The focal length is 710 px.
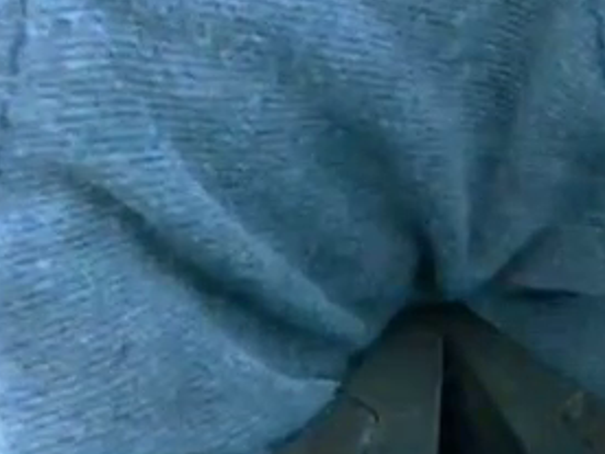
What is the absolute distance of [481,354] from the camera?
0.273ft

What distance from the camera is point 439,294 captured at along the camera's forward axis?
93 mm

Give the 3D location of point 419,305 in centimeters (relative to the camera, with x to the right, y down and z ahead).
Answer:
(1.6, 1.1, 9.7)

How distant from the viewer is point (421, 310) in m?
0.098

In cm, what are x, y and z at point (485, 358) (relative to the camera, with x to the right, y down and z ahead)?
(2.1, 1.5, 8.2)

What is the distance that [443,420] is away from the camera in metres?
0.086

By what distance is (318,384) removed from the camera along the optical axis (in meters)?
0.083

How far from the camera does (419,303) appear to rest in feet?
0.320

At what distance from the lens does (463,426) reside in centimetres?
8.2

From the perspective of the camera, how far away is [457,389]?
8.3 cm

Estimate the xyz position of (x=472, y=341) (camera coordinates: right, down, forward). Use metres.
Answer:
(0.021, 0.014, 0.087)

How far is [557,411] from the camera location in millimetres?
68
